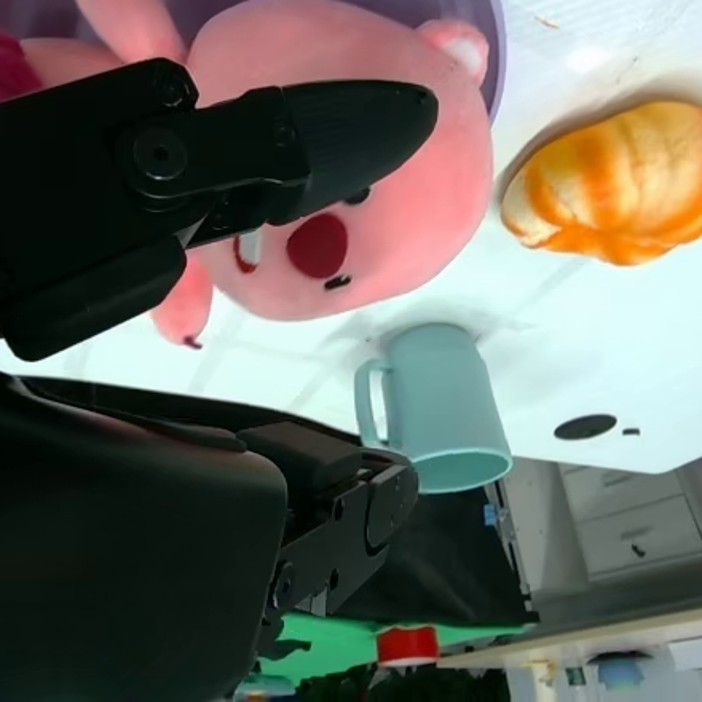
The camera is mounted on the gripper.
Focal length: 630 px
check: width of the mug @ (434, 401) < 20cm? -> Yes
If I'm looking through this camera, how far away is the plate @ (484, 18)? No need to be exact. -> 22cm
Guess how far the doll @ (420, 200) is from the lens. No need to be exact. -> 20cm
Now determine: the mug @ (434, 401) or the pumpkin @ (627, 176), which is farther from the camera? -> The mug
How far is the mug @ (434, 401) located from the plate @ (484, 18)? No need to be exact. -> 23cm
